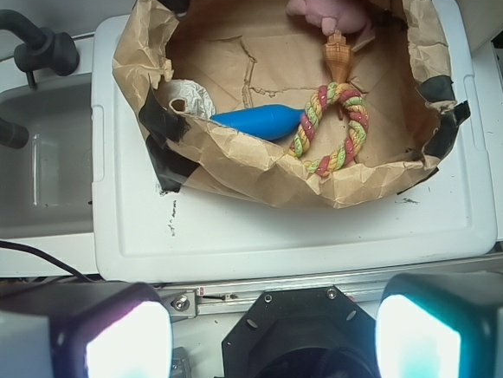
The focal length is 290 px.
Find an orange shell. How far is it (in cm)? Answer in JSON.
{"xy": [338, 61], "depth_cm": 27.0}
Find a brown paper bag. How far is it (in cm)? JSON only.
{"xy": [251, 166], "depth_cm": 18.5}
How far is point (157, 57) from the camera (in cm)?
21.3
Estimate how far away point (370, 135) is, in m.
0.290
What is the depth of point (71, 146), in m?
0.324
